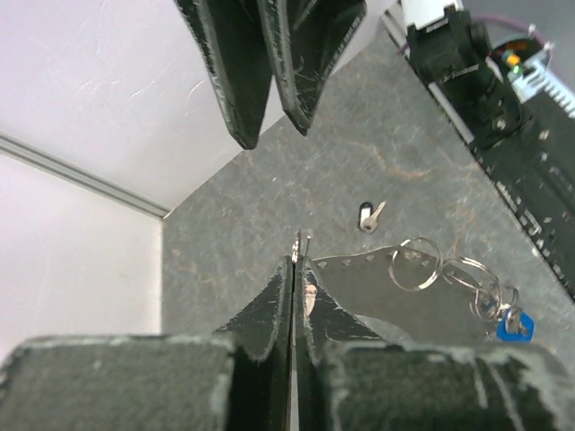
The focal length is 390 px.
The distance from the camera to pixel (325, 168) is 701 mm.
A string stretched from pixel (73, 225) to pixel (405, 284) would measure 724 mm.
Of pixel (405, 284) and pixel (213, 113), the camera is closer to pixel (405, 284).
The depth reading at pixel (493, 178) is 488 mm.
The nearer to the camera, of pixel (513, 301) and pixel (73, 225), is pixel (513, 301).
